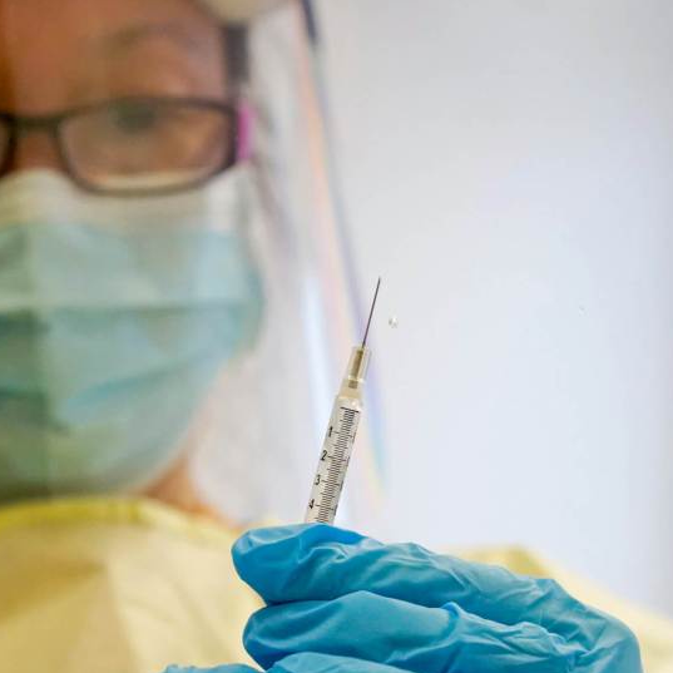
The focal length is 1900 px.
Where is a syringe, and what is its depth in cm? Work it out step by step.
Location: (341, 430)
Opposite edges: (316, 520), (380, 281)
Size in the image = sqrt((380 - 316)^2 + (520 - 281)^2) = 247 px
Actual size: about 5.7 cm
Distance = focal length * actual size / size in the image = 1900 * 5.7 / 247 = 43.8 cm
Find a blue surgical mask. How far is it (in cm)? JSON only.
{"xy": [26, 333], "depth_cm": 55.5}
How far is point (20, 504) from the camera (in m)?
0.575
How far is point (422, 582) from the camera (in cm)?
41.7
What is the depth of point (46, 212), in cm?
55.4
